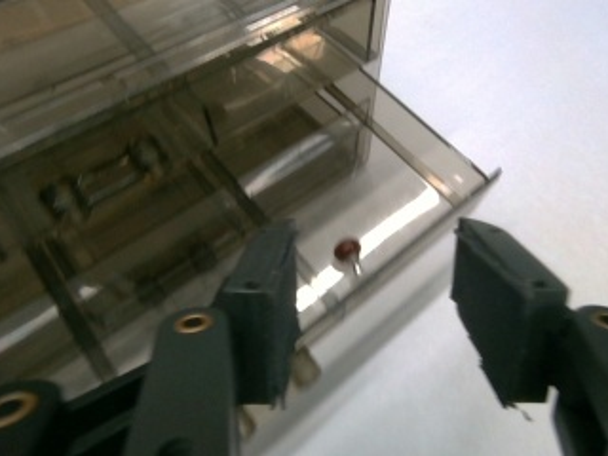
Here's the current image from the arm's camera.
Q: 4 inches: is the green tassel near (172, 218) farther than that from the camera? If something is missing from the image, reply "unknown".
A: unknown
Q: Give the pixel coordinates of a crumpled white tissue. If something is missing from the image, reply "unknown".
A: unknown
